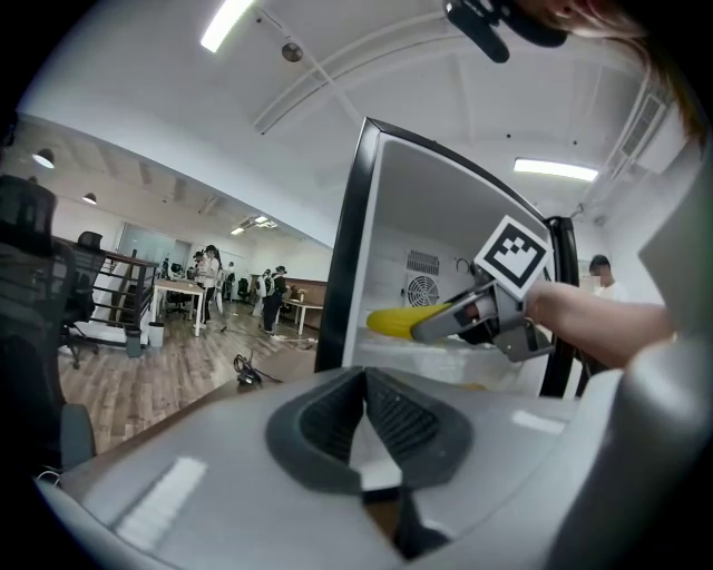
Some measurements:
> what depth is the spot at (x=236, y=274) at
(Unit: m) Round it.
4.09m.
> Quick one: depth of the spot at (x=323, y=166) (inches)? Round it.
111in.
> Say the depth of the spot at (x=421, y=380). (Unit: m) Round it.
0.08m.
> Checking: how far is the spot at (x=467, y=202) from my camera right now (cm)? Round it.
23cm.
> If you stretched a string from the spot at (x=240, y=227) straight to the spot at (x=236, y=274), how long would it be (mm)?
1363mm.
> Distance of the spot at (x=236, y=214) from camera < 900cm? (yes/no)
Yes.
